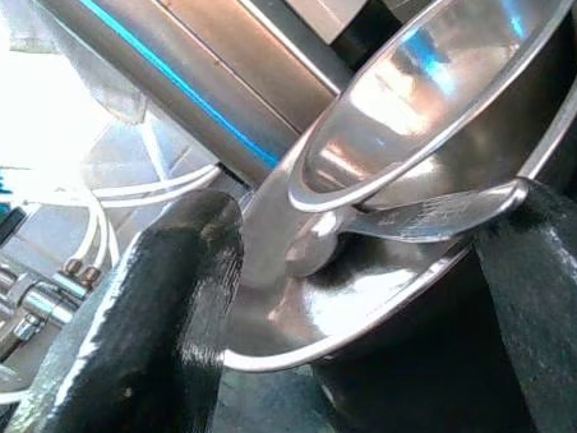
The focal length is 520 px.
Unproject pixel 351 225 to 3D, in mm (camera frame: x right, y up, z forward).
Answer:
(19, -3, 149)

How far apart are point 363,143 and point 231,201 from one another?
0.130 meters

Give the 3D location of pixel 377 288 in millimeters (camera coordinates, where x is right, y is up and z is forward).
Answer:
(31, -25, 174)

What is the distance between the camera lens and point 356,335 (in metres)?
0.125

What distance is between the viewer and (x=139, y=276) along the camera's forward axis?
0.216ft

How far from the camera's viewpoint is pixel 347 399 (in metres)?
0.168

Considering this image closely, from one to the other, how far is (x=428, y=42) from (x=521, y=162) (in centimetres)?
9.1

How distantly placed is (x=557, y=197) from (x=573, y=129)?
56mm

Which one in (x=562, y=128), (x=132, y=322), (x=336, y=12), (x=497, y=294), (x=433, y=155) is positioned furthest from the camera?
(x=336, y=12)

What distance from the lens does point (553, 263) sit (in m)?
0.065

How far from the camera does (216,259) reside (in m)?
0.077

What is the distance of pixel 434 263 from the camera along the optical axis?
4.62 inches

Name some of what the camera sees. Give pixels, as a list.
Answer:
- spoon [419, 216]

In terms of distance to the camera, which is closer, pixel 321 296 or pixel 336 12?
pixel 321 296

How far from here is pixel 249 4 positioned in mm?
310

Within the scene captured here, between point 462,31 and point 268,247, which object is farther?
point 268,247

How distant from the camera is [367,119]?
0.218 metres

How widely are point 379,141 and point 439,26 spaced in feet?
0.169
